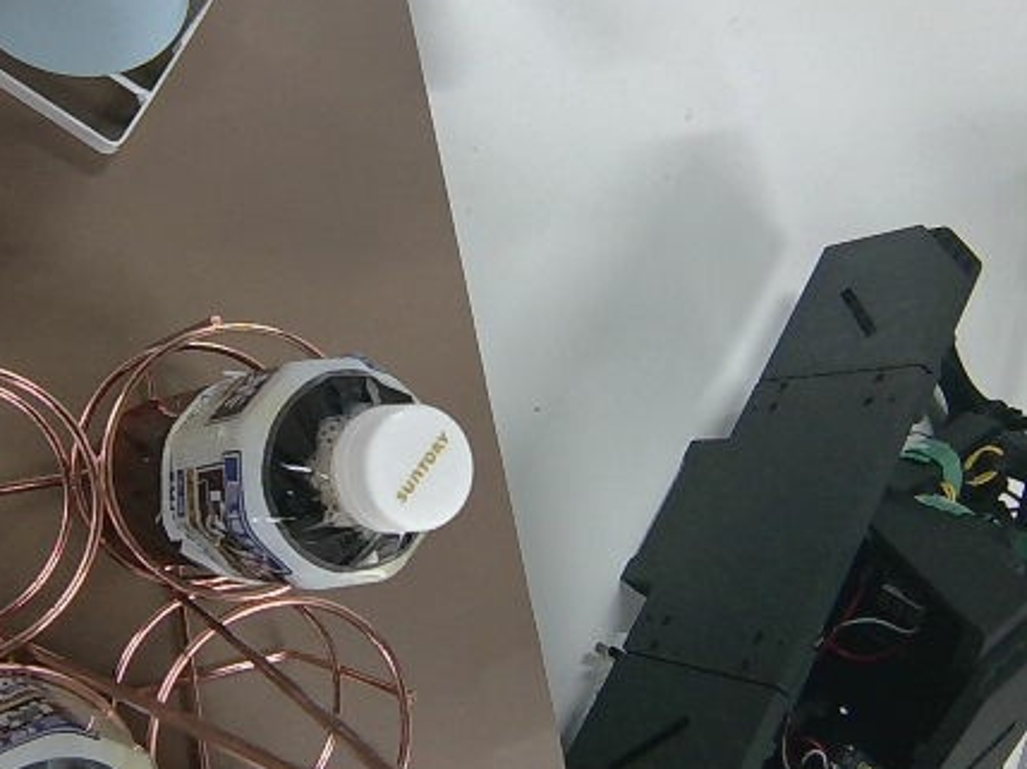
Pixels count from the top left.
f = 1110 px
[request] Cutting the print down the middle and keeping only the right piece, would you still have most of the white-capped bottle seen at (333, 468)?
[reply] no
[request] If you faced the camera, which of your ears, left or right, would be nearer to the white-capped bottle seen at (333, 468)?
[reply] right
